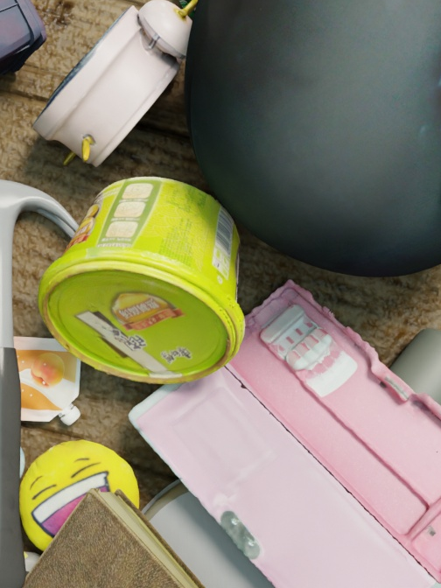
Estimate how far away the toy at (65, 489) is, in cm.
62.4
